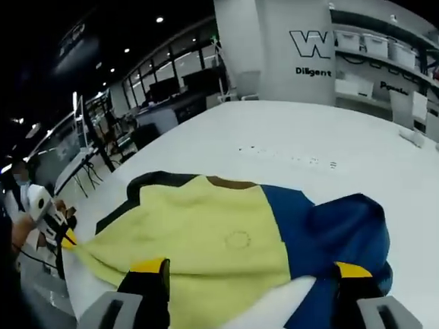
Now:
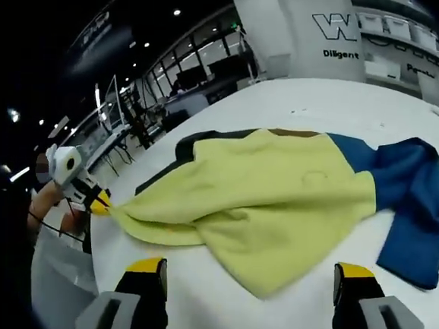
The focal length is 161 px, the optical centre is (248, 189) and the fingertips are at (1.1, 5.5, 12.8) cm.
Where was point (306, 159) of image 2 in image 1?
[235, 217]
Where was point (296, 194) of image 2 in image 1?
[211, 266]
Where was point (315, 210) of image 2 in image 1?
[228, 278]
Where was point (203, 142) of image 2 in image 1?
[147, 189]
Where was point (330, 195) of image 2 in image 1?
[241, 269]
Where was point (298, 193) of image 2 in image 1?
[213, 265]
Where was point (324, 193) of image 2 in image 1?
[234, 267]
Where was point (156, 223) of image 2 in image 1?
[113, 267]
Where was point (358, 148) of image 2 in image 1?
[292, 203]
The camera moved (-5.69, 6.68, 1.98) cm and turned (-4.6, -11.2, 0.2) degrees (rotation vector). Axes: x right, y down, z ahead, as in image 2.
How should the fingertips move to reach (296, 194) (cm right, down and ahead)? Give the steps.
Match in image 1: (211, 266)
Lens distortion: too large to triangulate
Estimated depth ≈ 14.3 cm
Right of the camera = (x - centre x) · depth / focal length = (296 - 248) · 14.3 / 161 = 4.3 cm
Down from the camera = (y - centre y) · depth / focal length = (194 - 189) · 14.3 / 161 = 0.4 cm
Offset = (right, down, depth) - fingertips = (4.3, 0.4, 14.3) - (1.1, 5.5, 12.8) = (3.2, -5.1, 1.5) cm
Between the fingers? no
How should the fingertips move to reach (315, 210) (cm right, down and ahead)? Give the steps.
Match in image 1: (228, 278)
Lens distortion: too large to triangulate
Estimated depth ≈ 14.9 cm
Right of the camera ≈ 6.7 cm
Down from the camera ≈ 2.0 cm
Offset = (right, down, depth) - fingertips = (6.7, 2.0, 14.9) - (1.1, 5.5, 12.8) = (5.6, -3.5, 2.1) cm
Between the fingers? no
